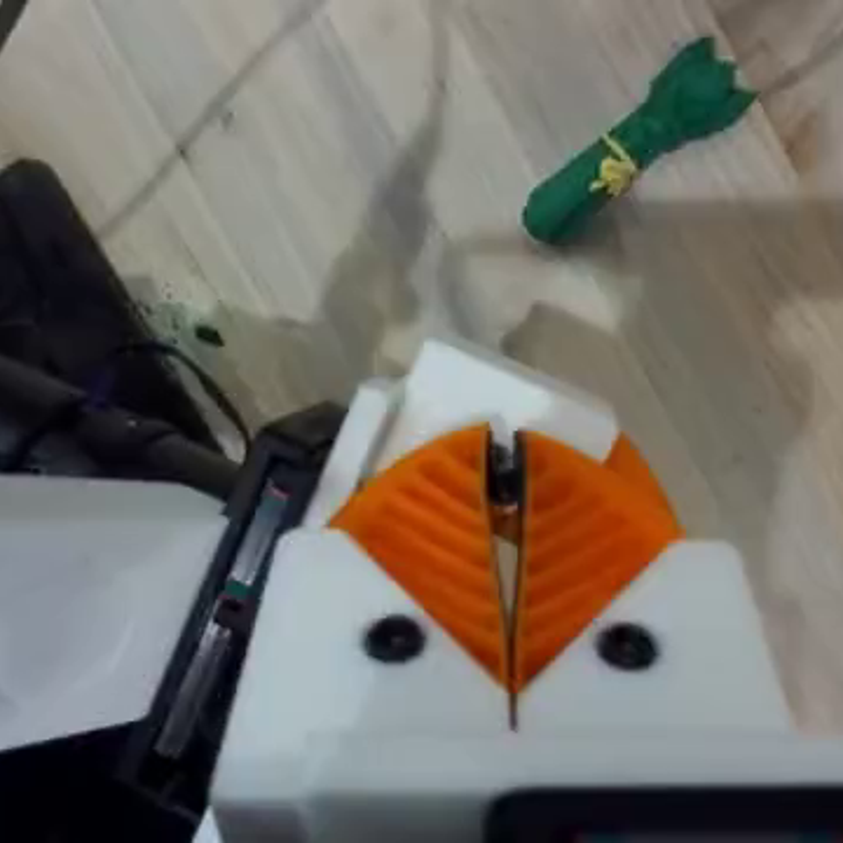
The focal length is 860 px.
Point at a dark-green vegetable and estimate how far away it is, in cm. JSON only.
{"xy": [633, 144], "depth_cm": 33.5}
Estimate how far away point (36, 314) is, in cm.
39.7
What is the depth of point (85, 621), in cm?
18.2
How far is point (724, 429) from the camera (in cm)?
37.0
